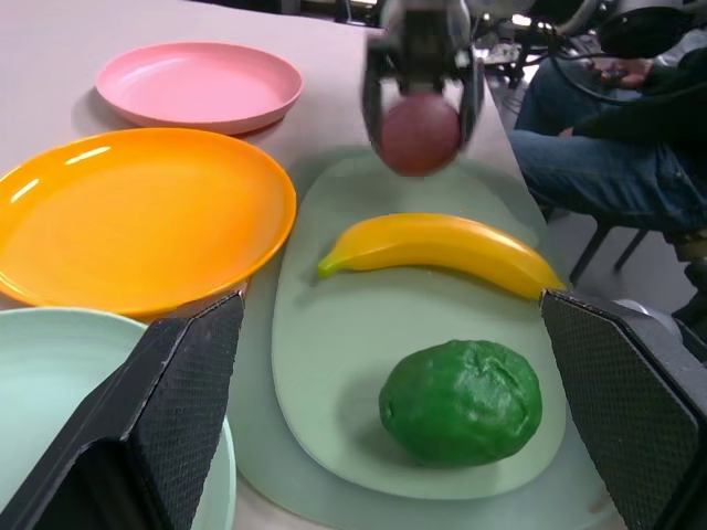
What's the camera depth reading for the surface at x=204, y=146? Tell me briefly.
In camera coordinates, the surface at x=204, y=146 has a depth of 35.2 cm.
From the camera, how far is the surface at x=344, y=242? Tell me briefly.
The range from the camera to the surface at x=344, y=242 is 27.3 cm.
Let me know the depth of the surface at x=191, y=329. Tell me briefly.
Seen from the camera, the surface at x=191, y=329 lies at a depth of 7.5 cm.
